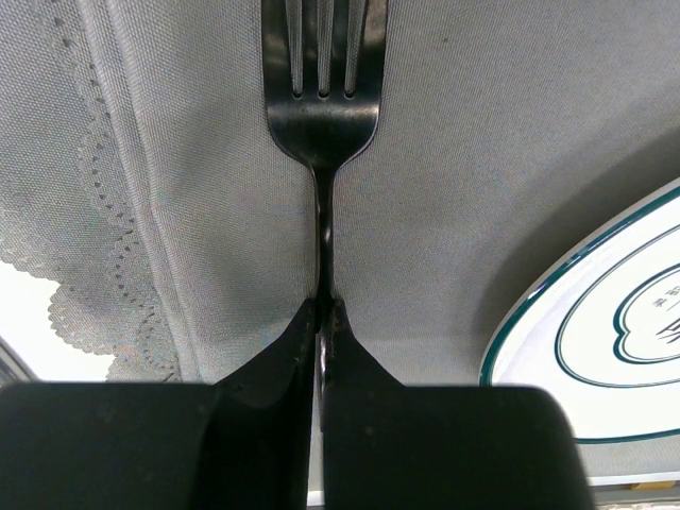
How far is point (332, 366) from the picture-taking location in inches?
3.45

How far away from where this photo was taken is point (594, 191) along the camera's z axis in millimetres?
118

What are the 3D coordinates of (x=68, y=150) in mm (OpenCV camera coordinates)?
(-60, -24, 91)

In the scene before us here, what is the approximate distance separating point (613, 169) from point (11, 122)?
0.144 meters

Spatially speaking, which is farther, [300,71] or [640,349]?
[640,349]

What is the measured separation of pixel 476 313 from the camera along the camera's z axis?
154 millimetres

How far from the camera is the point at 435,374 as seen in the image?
18.3 cm

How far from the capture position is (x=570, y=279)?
129mm

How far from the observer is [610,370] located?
0.185m

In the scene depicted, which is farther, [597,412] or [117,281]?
[597,412]

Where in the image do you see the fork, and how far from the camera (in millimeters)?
[321, 101], 93 millimeters

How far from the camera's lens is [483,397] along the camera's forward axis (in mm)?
33

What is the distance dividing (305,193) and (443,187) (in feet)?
0.123

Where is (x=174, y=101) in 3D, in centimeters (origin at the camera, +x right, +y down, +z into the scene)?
(-3.4, -3.3, 8.6)

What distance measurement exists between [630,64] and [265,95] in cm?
8.3

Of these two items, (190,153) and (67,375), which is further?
(67,375)

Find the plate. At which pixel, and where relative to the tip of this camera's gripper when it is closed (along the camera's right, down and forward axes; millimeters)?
(606,340), offset (115, 17, 19)

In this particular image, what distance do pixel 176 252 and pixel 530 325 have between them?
12.0cm

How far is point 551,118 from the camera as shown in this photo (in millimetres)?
102
